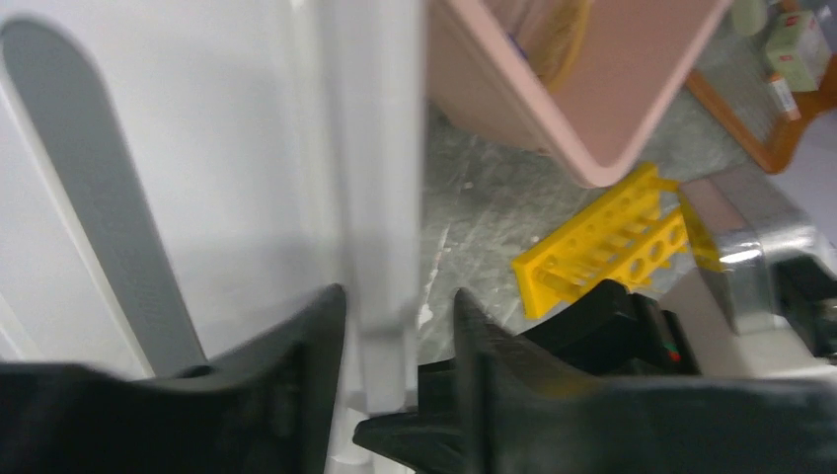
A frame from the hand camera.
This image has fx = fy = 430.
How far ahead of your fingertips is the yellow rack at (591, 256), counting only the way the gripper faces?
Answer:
21.0 centimetres
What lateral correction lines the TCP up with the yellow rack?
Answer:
20.1 centimetres right
